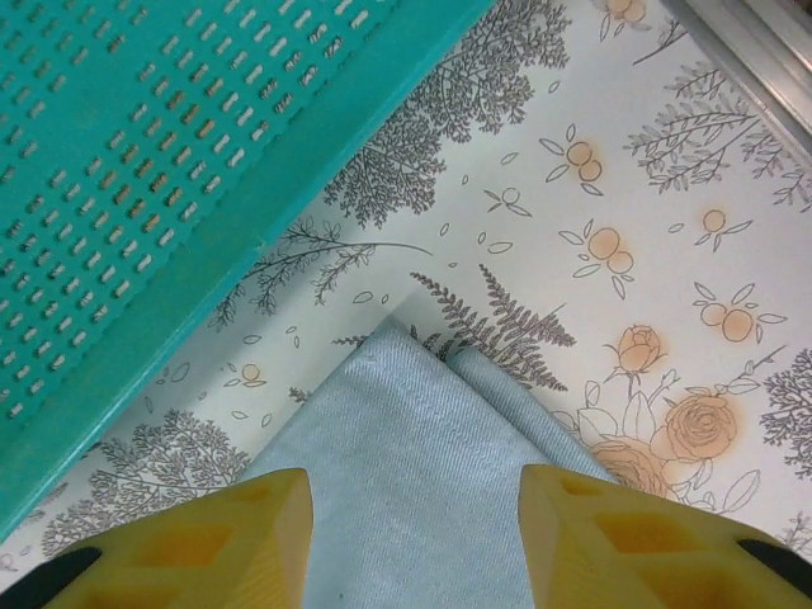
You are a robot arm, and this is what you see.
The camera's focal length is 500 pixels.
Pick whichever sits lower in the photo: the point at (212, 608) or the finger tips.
the point at (212, 608)
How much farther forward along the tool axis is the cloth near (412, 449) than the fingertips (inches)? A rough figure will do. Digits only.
3
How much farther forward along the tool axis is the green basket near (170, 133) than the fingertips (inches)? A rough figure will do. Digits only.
6
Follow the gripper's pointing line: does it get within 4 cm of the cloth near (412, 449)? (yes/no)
no
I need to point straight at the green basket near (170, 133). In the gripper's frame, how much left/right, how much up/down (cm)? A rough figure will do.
10 to the left, 5 up
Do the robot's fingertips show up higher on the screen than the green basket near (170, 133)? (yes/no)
no
